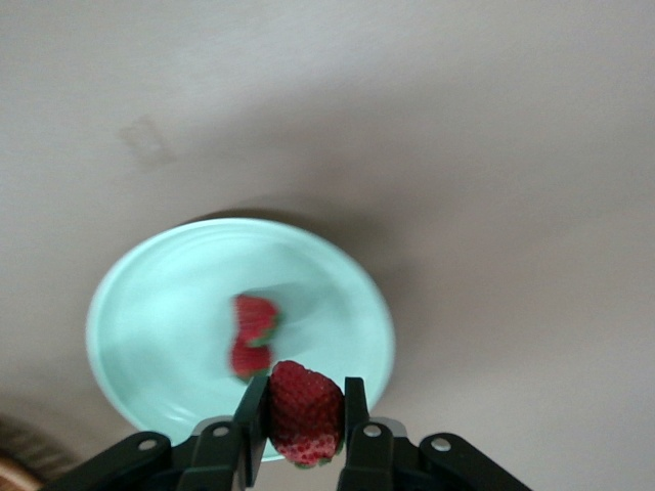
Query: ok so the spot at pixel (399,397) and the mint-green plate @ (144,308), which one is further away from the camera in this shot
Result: the spot at pixel (399,397)
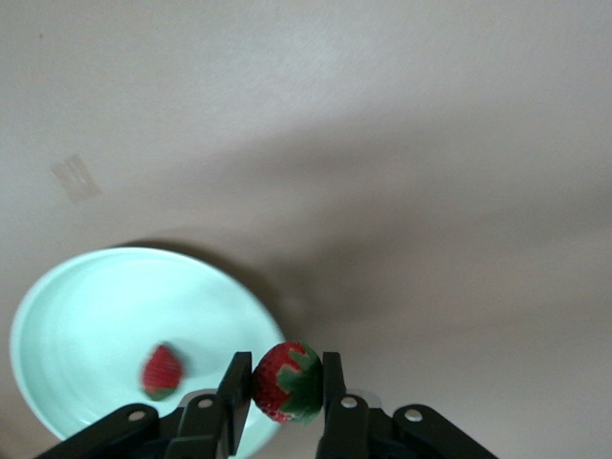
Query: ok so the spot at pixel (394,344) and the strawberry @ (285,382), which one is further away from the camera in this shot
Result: the spot at pixel (394,344)
